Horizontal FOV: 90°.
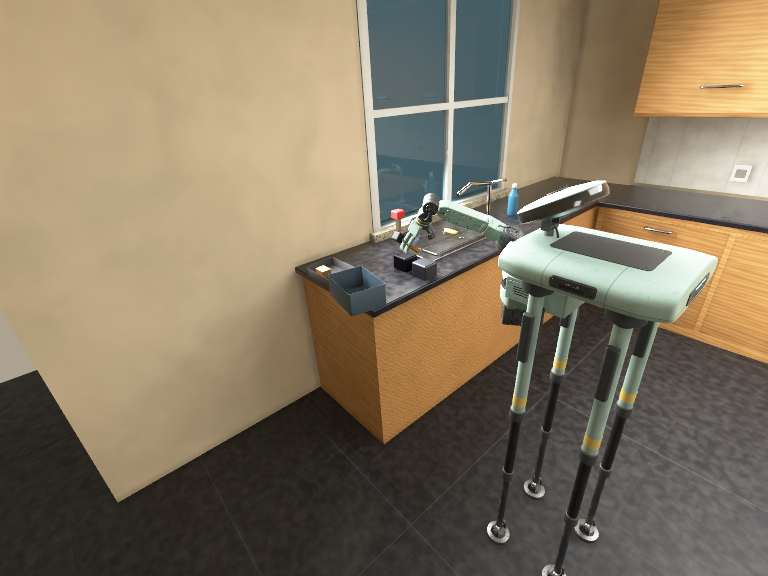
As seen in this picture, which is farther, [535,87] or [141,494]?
[535,87]

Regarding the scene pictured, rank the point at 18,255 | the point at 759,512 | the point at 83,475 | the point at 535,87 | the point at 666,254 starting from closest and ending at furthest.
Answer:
1. the point at 666,254
2. the point at 18,255
3. the point at 759,512
4. the point at 83,475
5. the point at 535,87

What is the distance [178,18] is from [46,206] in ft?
2.830

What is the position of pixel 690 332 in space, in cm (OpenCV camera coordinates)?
(226.7, 32.9, 281.5)

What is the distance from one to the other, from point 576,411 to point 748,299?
1.421m

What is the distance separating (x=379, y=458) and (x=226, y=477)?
81.0 centimetres

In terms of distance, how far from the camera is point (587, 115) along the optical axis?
3483mm

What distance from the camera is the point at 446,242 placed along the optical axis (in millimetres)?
2278

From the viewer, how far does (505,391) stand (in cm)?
244.5

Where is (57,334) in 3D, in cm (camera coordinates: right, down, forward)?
(-131.1, 18.7, 152.8)

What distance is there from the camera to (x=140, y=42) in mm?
1412

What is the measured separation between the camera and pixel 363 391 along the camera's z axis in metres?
2.096

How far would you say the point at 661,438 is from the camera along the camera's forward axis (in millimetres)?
2065

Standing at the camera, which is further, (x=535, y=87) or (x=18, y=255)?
(x=535, y=87)

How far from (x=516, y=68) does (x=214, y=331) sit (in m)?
2.815

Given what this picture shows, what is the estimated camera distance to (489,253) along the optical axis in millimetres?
2170

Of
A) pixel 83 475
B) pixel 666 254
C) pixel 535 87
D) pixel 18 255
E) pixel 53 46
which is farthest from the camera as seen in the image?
pixel 535 87

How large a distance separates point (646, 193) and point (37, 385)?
4871 mm

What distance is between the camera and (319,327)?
7.394 ft

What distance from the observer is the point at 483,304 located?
7.764 ft

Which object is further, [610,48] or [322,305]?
[610,48]

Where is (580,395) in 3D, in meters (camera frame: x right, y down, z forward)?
(1.227, 0.671, 2.378)

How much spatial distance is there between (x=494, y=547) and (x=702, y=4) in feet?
10.682
